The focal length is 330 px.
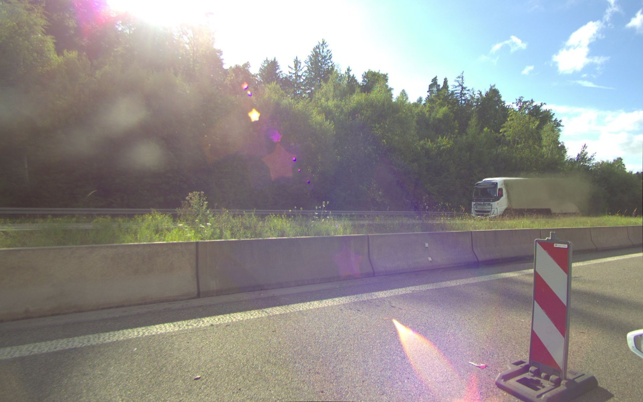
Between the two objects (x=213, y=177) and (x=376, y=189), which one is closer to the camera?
(x=213, y=177)

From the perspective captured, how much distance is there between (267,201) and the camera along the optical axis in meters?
28.2

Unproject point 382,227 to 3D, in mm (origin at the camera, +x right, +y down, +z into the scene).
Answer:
(1535, 596, 8642)

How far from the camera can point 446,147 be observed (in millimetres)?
43571

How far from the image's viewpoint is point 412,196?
3726 centimetres

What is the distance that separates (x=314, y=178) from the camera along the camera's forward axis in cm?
2998

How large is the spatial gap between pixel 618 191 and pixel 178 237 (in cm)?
8536

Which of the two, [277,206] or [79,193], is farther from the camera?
[277,206]

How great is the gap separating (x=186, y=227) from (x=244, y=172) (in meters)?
22.6

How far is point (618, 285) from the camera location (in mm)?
6260

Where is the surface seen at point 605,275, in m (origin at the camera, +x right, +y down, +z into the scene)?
(6.14, 1.51, 7.18)

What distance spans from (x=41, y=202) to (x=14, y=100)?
272 inches

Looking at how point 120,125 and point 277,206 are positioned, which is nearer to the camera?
point 120,125

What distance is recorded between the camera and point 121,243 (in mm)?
4866

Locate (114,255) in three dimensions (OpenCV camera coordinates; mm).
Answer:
(-3054, 733, 4810)

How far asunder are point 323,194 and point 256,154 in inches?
341

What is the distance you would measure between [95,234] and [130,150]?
69.6 ft

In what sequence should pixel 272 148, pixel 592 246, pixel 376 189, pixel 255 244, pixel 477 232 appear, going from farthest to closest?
pixel 376 189, pixel 272 148, pixel 592 246, pixel 477 232, pixel 255 244

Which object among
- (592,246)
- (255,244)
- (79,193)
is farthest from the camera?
(79,193)

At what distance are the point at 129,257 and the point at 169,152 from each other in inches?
796

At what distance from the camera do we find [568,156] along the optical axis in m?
57.4

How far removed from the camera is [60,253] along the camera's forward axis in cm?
445

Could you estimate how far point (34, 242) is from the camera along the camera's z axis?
455 cm
